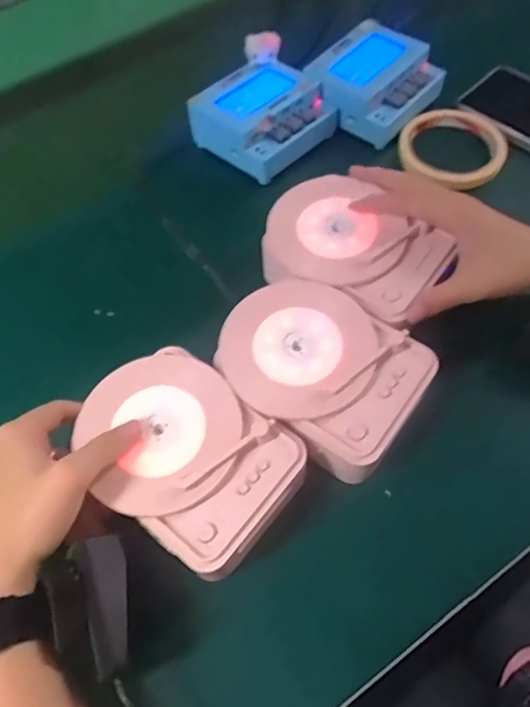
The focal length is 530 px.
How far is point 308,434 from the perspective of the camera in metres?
0.33

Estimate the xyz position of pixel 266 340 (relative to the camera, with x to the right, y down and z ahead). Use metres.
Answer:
(0.001, -0.009, 0.349)

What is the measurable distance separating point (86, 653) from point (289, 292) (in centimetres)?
24.3

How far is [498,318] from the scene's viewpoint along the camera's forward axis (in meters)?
0.36

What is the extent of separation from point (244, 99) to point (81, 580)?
40.8cm

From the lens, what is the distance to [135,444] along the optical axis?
320mm

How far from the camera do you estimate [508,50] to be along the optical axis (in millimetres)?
765

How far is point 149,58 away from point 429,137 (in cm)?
53.3

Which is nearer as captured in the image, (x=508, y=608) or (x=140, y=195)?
(x=508, y=608)

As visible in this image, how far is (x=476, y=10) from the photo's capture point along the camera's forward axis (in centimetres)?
65.8

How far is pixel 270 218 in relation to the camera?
1.301 feet

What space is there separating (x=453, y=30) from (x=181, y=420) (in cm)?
71.9

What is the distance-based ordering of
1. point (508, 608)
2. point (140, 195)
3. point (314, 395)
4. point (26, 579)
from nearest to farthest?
1. point (26, 579)
2. point (314, 395)
3. point (508, 608)
4. point (140, 195)

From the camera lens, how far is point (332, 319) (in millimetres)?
356

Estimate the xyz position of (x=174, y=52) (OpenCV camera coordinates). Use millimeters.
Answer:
(-141, -469, 816)

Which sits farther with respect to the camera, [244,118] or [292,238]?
[244,118]

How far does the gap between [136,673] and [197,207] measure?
86.7 centimetres

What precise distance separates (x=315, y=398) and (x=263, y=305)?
78mm

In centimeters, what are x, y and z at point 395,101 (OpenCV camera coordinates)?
(12.0, -23.3, 48.6)

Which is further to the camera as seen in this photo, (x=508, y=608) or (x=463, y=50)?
(x=463, y=50)

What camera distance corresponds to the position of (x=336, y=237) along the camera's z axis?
390 millimetres

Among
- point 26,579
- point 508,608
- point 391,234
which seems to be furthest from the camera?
point 508,608

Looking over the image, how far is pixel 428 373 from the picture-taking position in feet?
1.11
